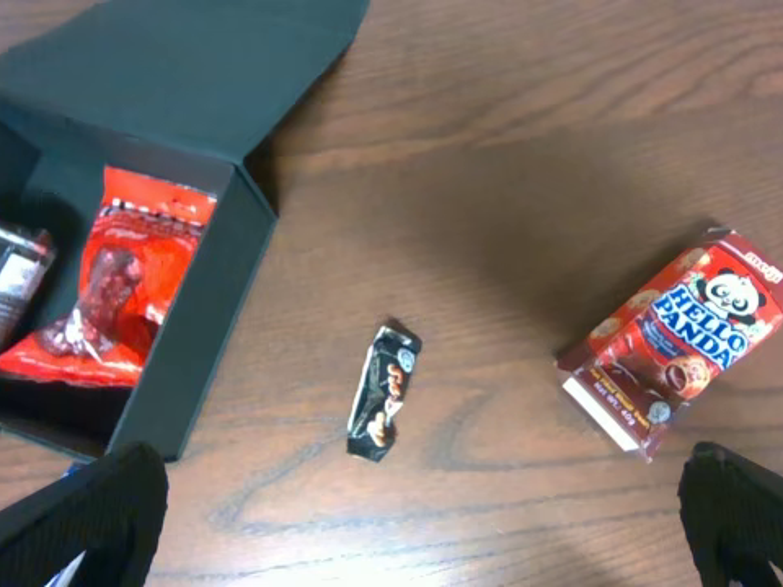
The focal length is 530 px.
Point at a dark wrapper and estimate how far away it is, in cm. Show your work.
Location: (395, 349)
Endpoints: (364, 456), (399, 332)
Size in pixels = sqrt((399 - 364)^2 + (456 - 332)^2) = 129 px
True size: about 8.0 cm
Distance from the camera = focal length * true size / size in pixels = 530 * 8.0 / 129 = 32.9 cm
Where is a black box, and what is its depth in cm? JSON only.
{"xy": [152, 90], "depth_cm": 33.4}
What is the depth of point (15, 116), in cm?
34.2
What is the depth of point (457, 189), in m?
0.389
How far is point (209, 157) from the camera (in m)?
0.309
